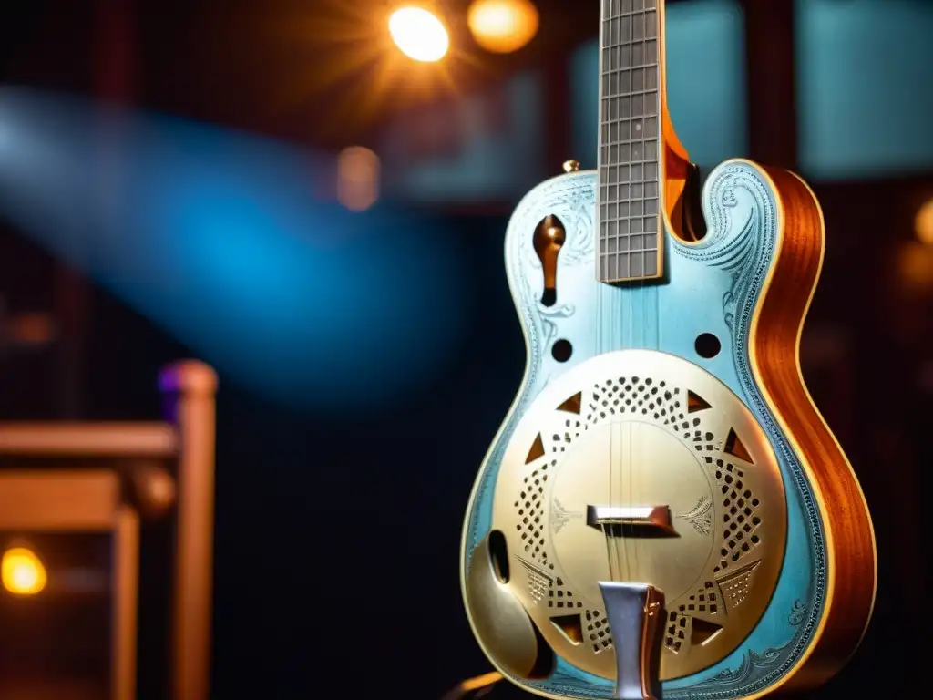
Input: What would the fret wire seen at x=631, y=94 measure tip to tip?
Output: 0.05 meters
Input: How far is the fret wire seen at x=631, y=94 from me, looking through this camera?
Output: 1.36 meters
